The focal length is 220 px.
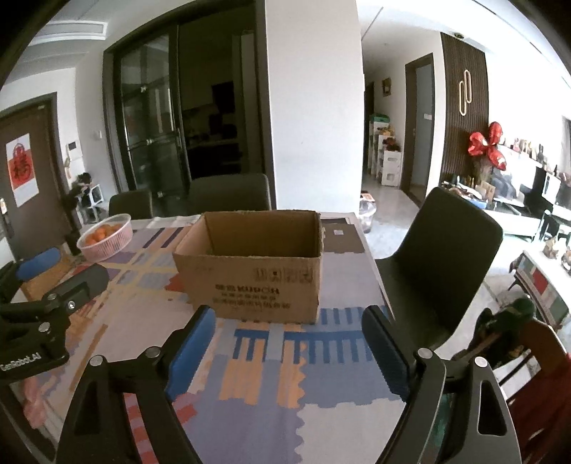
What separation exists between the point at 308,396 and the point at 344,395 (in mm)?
52

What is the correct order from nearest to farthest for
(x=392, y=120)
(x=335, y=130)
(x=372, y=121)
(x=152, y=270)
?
(x=152, y=270) < (x=335, y=130) < (x=392, y=120) < (x=372, y=121)

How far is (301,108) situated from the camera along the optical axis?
3.887 feet

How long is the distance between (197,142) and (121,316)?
5.148 ft

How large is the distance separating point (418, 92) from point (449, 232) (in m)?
3.113

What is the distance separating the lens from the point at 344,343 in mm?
331

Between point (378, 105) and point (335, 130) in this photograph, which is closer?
point (335, 130)

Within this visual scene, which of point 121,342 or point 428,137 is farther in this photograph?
point 428,137

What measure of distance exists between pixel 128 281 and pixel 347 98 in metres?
1.444

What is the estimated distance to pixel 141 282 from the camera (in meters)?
0.475

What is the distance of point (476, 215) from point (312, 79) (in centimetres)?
118.5

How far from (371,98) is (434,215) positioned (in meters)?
4.511

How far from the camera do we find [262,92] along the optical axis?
1.135 m

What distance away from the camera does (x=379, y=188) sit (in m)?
3.228

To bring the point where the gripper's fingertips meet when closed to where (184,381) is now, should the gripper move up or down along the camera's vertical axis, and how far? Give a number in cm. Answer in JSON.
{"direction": "down", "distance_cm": 1.9}

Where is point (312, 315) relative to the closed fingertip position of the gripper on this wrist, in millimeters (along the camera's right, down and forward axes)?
(38, 80, 225)

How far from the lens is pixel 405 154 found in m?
2.913

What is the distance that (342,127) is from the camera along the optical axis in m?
1.226

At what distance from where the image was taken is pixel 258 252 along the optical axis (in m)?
0.464

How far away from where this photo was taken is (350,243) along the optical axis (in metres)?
0.585

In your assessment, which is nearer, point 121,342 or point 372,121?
point 121,342

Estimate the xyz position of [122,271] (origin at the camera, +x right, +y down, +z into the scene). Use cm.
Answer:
(-49.0, 7.4, 51.2)

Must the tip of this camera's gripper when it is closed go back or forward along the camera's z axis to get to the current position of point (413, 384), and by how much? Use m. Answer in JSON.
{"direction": "back", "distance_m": 0.069}

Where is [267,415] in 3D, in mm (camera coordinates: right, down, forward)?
(-30, 232, 233)

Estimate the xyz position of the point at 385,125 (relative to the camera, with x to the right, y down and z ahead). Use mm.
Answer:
(1759, -2183, 3293)

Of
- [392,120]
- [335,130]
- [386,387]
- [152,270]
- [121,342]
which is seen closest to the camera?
[386,387]

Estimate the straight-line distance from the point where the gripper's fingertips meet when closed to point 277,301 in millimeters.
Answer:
216
